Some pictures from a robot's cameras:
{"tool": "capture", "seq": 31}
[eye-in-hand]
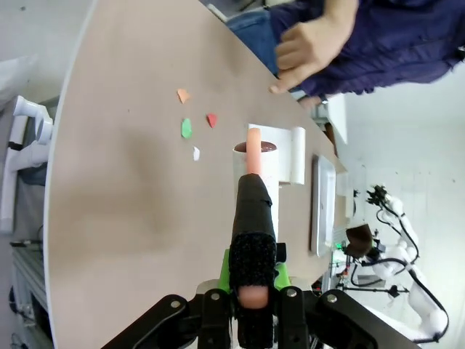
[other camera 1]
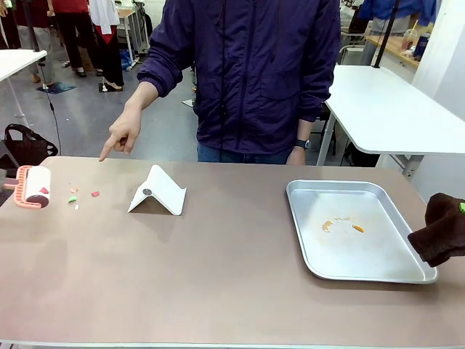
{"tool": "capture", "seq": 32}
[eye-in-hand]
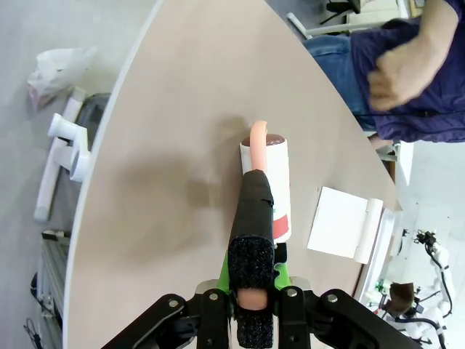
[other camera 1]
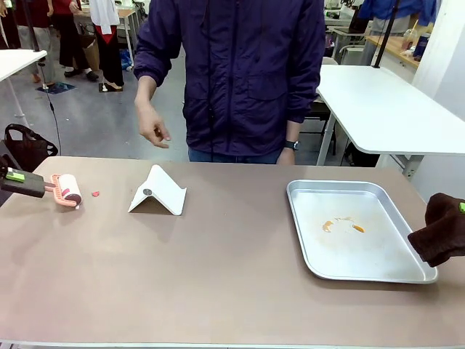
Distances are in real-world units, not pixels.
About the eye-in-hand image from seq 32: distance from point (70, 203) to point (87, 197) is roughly 85 cm
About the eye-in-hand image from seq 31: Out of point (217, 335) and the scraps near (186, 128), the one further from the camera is the scraps near (186, 128).
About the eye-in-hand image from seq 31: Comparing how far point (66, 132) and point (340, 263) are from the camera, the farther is point (340, 263).
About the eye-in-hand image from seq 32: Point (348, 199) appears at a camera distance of 40 cm.
